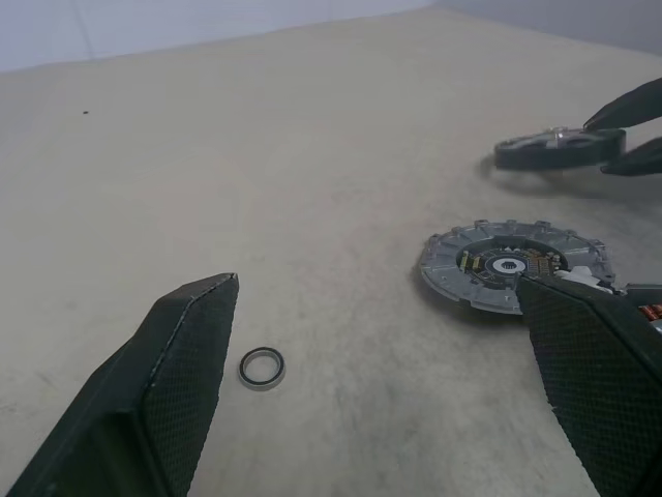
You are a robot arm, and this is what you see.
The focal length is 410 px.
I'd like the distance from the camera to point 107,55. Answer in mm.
582mm or so.

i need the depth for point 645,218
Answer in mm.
It's roughly 236mm from the lens.

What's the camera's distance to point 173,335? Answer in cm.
I'd say 6.8cm.

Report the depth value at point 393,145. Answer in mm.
Roughly 323mm from the viewpoint.

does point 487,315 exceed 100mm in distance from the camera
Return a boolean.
true

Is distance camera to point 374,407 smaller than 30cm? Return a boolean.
true

